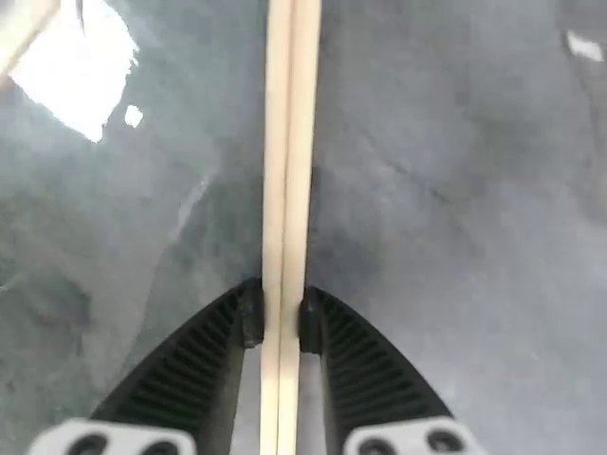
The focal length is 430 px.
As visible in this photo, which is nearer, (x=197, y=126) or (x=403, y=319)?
(x=197, y=126)

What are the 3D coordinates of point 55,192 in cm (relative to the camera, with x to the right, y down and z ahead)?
(-6.7, -0.9, 11.2)

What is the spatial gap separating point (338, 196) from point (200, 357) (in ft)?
0.171

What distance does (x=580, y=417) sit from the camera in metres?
0.146

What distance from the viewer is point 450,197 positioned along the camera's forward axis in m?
0.114

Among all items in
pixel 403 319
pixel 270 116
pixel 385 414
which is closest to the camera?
pixel 385 414

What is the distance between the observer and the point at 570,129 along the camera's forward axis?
10.7 centimetres

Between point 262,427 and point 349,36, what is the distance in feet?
0.376

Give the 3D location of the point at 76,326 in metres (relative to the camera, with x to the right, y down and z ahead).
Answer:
(-0.071, 0.029, 0.129)

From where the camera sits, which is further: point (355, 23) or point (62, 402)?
point (62, 402)

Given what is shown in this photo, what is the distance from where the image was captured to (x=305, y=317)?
0.113 m

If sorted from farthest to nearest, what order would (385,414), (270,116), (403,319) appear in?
(403,319) > (270,116) > (385,414)

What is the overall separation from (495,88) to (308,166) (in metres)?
0.049

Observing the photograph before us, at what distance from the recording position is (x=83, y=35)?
3.84 inches

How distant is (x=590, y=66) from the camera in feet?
0.332

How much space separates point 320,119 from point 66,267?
82 mm

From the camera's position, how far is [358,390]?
8.9 centimetres

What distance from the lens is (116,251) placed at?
0.119 m

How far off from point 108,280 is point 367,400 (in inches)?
3.18

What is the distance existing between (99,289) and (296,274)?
2.27 inches

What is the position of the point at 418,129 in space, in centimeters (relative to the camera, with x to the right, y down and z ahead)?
(2.6, -2.5, 10.7)

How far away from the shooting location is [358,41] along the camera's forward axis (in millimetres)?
99

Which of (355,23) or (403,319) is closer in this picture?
(355,23)
